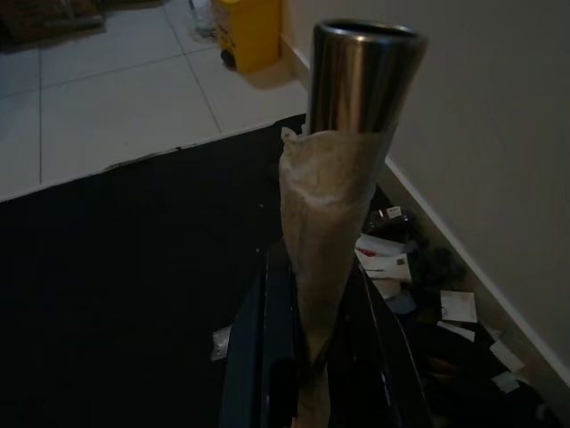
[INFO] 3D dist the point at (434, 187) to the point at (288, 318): 0.755 m
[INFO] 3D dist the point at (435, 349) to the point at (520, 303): 0.172 m
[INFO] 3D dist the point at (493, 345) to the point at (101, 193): 0.960 m
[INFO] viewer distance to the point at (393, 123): 0.063 m
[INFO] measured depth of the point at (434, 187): 0.748 m
